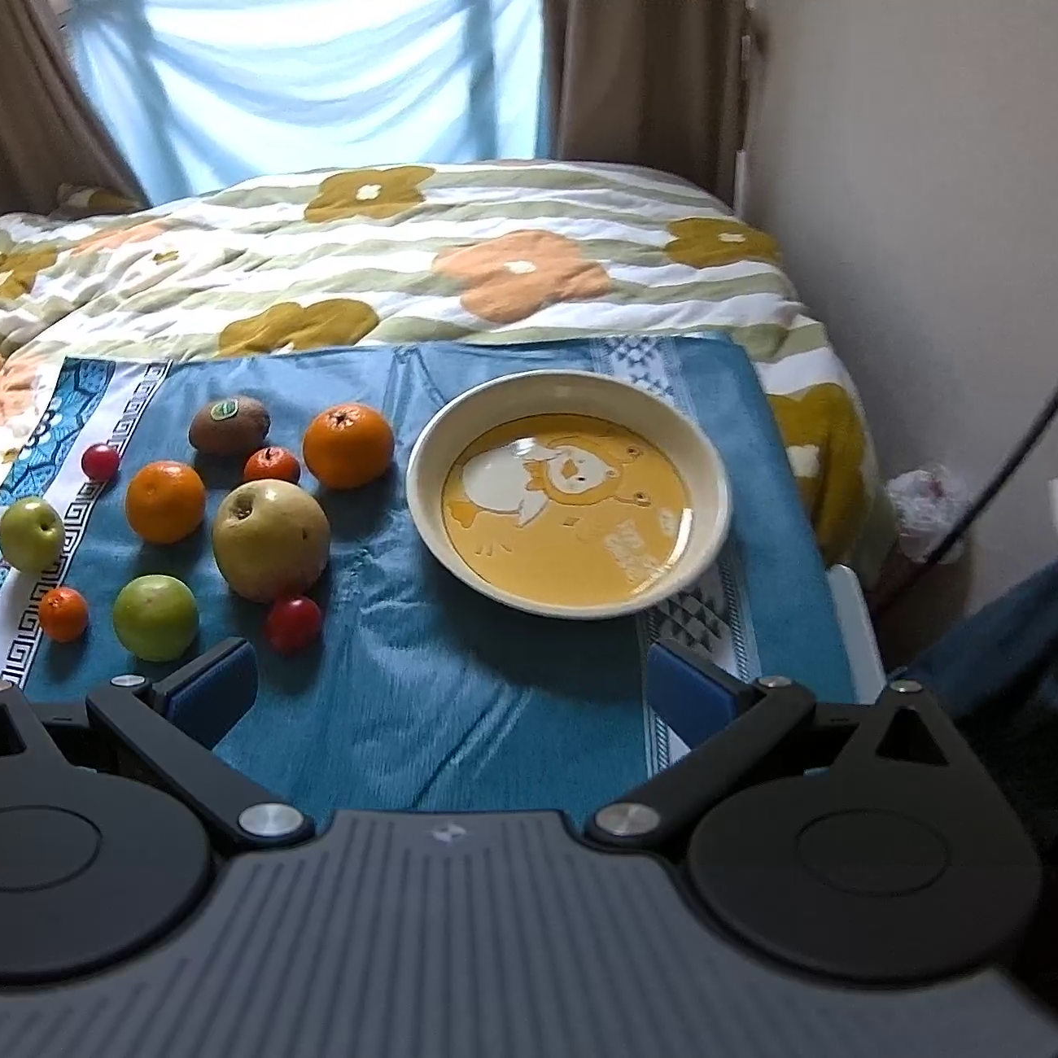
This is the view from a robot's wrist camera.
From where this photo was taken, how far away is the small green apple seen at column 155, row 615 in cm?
31.9
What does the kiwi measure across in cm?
4.4
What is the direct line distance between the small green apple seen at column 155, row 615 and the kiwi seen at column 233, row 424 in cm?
16.7
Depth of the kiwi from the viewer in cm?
43.0
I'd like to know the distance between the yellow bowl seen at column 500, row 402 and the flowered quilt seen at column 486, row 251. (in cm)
67.2
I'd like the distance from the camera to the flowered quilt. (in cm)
99.8
